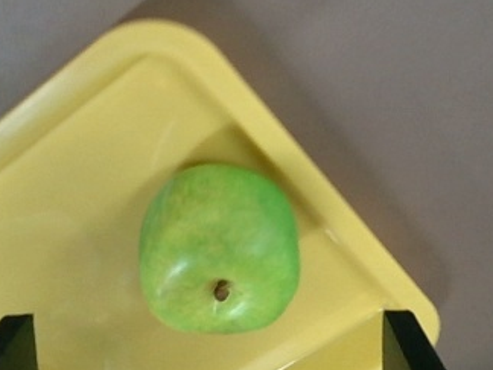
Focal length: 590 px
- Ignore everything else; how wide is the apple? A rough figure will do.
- 8 cm.
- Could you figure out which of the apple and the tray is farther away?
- The tray.
